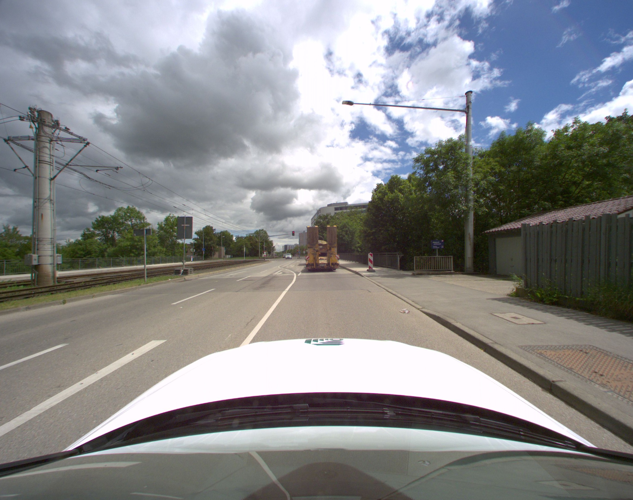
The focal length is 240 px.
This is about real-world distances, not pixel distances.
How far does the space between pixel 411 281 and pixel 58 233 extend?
58.2 ft

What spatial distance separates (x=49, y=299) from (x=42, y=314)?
2.60 metres

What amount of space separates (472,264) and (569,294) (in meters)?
10.0

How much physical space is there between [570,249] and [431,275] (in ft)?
26.9

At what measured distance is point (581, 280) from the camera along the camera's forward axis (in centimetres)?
507

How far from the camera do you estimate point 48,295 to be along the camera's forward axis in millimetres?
9211

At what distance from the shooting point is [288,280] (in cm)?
1291

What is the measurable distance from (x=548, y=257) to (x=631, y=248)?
170cm

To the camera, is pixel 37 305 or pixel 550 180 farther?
pixel 550 180

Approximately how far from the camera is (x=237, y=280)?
13.4 meters

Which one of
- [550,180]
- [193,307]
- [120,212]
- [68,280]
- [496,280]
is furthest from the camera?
[120,212]

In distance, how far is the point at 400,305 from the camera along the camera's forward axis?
657 centimetres

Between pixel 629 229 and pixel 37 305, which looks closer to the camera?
pixel 629 229

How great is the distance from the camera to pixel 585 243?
203 inches

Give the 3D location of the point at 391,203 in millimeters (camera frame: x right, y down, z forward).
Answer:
(6354, -4017, 21330)

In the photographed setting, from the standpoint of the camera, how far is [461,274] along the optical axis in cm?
1396

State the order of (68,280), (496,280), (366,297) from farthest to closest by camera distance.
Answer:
(68,280) > (496,280) > (366,297)

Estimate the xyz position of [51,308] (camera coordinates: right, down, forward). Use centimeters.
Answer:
(-790, 174, 695)

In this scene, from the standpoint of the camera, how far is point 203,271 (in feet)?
64.5

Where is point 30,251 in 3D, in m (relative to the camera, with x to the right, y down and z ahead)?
(-53.91, 0.52, 43.91)

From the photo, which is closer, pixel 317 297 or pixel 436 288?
pixel 317 297

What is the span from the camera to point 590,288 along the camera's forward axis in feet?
15.8

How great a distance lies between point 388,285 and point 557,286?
5206 millimetres
